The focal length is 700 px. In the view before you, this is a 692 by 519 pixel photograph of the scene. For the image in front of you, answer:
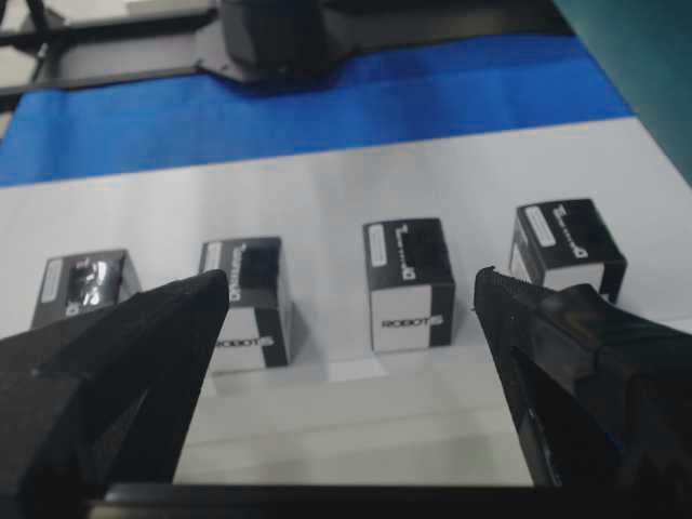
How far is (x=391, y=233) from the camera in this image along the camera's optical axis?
41.7 centimetres

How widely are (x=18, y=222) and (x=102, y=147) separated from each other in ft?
0.770

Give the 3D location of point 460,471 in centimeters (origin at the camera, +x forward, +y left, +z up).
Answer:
(44.9, -7.6, -13.0)

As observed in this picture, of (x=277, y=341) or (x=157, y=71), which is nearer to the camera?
(x=277, y=341)

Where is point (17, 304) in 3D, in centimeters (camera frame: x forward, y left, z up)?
(46.8, 21.6, -2.3)

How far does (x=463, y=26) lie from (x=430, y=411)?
628mm

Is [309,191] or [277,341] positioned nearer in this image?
[277,341]

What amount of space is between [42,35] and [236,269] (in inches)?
27.50

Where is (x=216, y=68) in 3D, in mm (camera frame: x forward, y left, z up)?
(830, 147, 237)

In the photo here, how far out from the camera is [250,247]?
414 millimetres

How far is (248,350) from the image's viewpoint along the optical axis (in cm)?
40.5

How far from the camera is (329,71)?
2.757ft

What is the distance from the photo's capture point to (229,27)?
0.822m

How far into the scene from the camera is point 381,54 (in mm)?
866

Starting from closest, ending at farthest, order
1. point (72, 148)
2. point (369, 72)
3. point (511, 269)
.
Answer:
1. point (511, 269)
2. point (72, 148)
3. point (369, 72)

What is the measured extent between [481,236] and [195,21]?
62.2 cm

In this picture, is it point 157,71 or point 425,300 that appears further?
point 157,71

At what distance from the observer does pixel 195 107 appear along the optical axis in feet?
2.619

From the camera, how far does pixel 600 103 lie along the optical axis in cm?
76.1

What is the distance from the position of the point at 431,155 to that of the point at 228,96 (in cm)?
33.8

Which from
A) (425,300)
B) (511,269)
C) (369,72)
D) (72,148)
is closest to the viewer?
(425,300)

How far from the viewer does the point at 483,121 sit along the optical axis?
0.747 metres

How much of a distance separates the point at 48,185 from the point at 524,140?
387 millimetres
